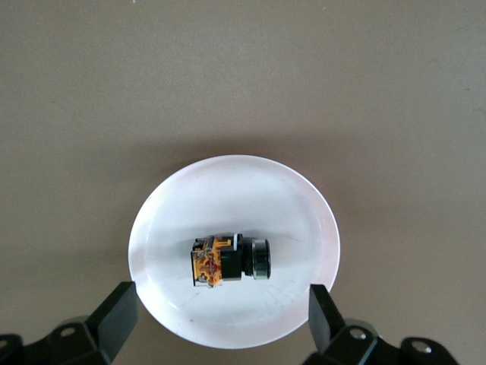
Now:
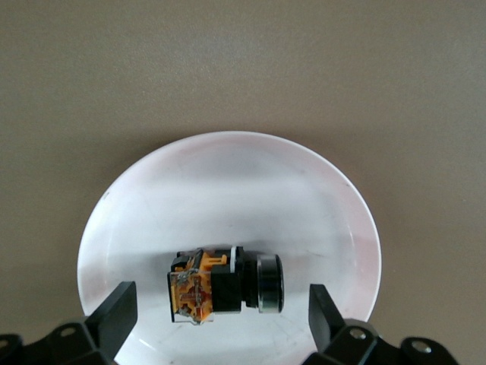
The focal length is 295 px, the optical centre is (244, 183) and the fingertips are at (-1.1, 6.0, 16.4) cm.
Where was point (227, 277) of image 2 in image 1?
[231, 254]
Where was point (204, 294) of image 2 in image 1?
[216, 266]
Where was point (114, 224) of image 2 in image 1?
[152, 219]
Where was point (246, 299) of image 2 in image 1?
[245, 269]
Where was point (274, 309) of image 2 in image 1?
[264, 276]
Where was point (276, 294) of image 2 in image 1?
[265, 265]
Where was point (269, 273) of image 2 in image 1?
[261, 251]
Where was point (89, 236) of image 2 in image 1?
[137, 228]
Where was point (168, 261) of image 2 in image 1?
[189, 244]
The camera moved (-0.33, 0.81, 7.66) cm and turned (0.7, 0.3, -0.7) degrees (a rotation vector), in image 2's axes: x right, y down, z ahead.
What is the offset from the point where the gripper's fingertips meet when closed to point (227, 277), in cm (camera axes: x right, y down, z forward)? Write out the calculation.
Same point in image 1: (231, 254)
Lens distortion: small
Without the rotation = (231, 254) rotated by (-0.7, -0.3, 0.7) degrees = (229, 258)
Parallax in y = 258 - 277 = -19 px
Pixels from centre = 258 - 183 = 75 px
Depth = (focal length * move down - pixels from centre * move ahead) / parallax = (295 * 0.81 - 75 * 7.66) / (-19) = (238.95 - 574.5) / (-19) = -335.55 / (-19) = 17.7 cm
Right of the camera = (x - centre x) * depth / focal length = (227 - 244) * 17.7 / 295 = -1.0 cm
Down from the camera = (y - centre y) * depth / focal length = (277 - 183) * 17.7 / 295 = 5.6 cm
Offset = (right, down, depth) - fingertips = (-1.0, 5.6, 17.7) - (-1.1, 6.0, 16.4) = (0.1, -0.4, 1.3) cm
Would the fingertips close on that exact spot? maybe
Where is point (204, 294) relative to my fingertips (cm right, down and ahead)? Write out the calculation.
Same point in image 1: (216, 266)
Lens distortion: small
Without the rotation = (216, 266) rotated by (-0.7, -0.3, 0.7) degrees = (213, 270)
Parallax in y = 270 - 294 = -24 px
Pixels from centre = 270 - 183 = 87 px
Depth = (focal length * move down - pixels from centre * move ahead) / parallax = (295 * 0.81 - 87 * 7.66) / (-24) = (238.95 - 666.42) / (-24) = -427.47 / (-24) = 17.8 cm
Right of the camera = (x - centre x) * depth / focal length = (204 - 244) * 17.8 / 295 = -2.4 cm
Down from the camera = (y - centre y) * depth / focal length = (294 - 183) * 17.8 / 295 = 6.7 cm
Offset = (right, down, depth) - fingertips = (-2.4, 6.7, 17.8) - (-1.1, 6.0, 16.4) = (-1.3, 0.7, 1.4) cm
Would the fingertips close on that exact spot? maybe
